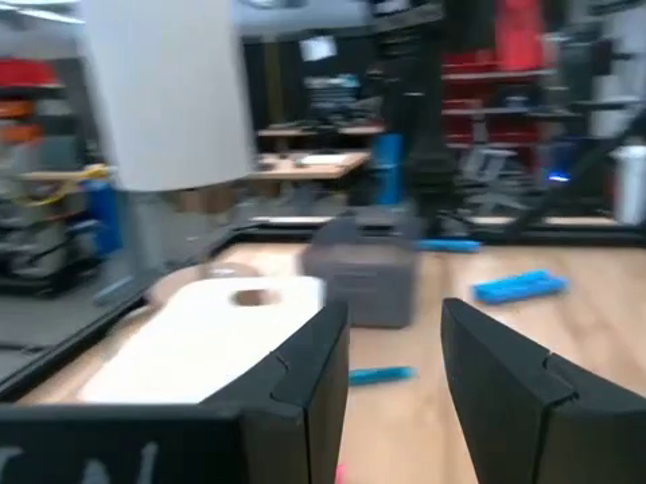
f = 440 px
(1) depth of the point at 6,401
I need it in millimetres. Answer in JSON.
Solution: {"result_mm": 420}
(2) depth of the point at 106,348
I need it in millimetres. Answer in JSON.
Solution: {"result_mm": 505}
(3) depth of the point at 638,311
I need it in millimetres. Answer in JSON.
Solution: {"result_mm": 481}
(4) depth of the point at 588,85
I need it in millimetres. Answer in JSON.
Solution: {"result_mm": 3741}
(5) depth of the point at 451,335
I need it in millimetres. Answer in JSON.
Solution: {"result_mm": 94}
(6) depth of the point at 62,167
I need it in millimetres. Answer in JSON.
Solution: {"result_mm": 2542}
